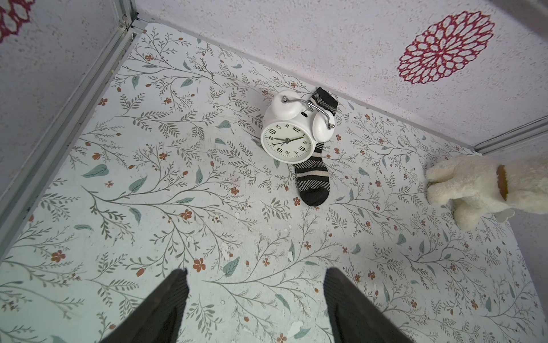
If I'm looking through this camera, how far away is the surface at (406,163)? I need it in meters.
=> Approximately 0.523 m
which is nearer, the surface at (475,208) or the surface at (340,303)
=> The surface at (340,303)
Could you estimate how far the surface at (315,37) is from the camera? I need it in meters.
=> Approximately 0.460 m
how far past the surface at (238,179) is the surface at (290,86), depth-wise
I need it in meters.
=> Approximately 0.132 m
